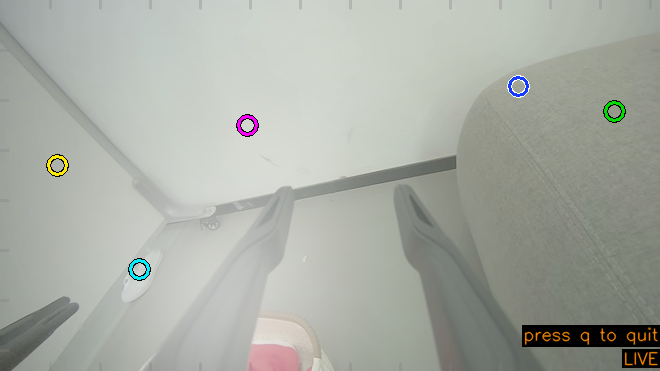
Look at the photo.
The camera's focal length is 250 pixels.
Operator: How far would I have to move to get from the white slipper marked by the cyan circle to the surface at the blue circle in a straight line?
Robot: roughly 41.0 in
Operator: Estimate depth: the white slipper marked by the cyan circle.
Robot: roughly 31.2 in
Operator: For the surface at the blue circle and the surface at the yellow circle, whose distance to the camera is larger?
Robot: the surface at the yellow circle
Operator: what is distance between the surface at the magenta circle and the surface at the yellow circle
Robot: roughly 20.0 in
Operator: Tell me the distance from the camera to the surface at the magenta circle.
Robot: roughly 27.1 in
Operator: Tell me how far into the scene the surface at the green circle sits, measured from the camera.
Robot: roughly 8.2 in
